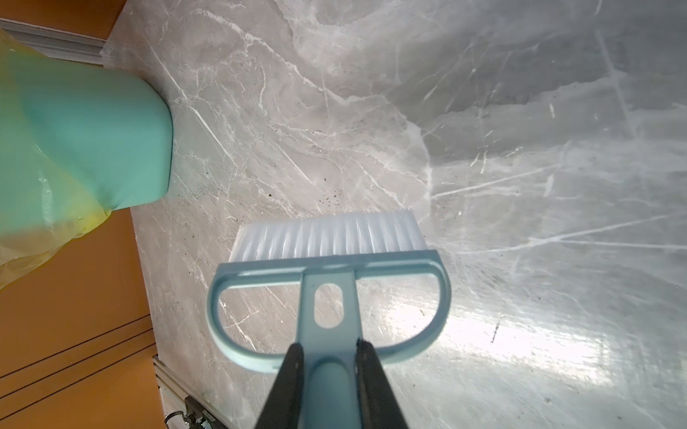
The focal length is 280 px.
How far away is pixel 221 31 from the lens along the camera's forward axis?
1.037 feet

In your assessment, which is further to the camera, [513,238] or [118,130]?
[118,130]

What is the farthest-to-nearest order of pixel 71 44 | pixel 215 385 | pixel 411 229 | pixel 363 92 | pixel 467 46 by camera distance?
1. pixel 71 44
2. pixel 215 385
3. pixel 363 92
4. pixel 467 46
5. pixel 411 229

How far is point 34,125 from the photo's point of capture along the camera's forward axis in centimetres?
30.3

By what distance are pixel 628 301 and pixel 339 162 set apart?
0.191 meters

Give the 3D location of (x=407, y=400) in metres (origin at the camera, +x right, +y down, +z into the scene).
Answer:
(0.052, 0.142, 0.247)

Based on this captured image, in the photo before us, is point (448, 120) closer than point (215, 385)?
Yes

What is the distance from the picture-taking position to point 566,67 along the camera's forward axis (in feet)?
0.474

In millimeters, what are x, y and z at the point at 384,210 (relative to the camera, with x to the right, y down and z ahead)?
(31, -4, 225)

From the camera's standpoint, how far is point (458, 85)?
17.5cm

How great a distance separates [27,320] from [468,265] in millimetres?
825

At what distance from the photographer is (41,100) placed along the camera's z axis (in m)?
0.311

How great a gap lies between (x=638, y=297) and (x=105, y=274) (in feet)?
2.839

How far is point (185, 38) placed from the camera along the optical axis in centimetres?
36.8

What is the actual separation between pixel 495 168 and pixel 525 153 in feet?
0.054

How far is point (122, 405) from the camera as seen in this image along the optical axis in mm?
696

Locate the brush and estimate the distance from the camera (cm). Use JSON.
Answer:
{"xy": [329, 235], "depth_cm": 13.3}

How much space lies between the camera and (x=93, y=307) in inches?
25.09
